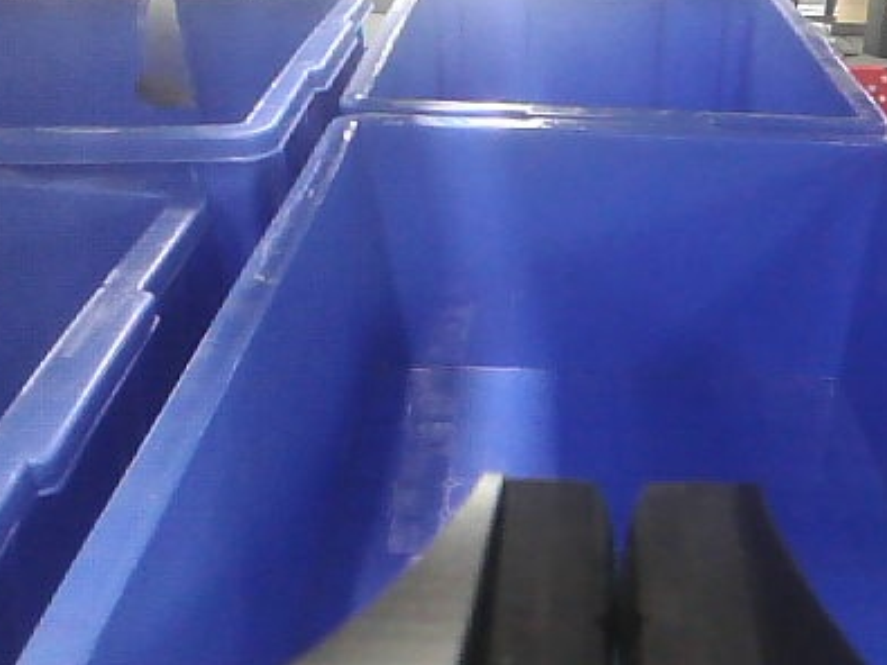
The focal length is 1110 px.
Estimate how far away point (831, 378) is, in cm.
71.8
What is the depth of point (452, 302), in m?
0.687
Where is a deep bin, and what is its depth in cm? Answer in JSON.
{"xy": [625, 308], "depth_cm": 69.9}
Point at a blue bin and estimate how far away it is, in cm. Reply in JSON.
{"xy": [564, 41], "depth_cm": 109.6}
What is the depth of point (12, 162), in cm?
54.1
